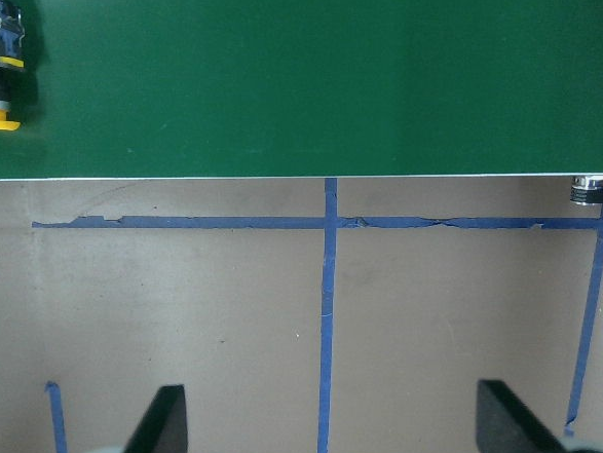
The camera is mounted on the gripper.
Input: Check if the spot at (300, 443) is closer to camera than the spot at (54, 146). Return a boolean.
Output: false
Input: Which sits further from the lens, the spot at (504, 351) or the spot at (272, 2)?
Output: the spot at (504, 351)
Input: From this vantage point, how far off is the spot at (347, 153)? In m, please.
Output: about 0.318 m
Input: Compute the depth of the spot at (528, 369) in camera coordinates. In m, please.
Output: about 0.443 m
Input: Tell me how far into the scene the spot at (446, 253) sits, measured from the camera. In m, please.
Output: about 0.414 m
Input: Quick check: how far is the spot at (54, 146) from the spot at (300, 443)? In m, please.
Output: about 0.337 m
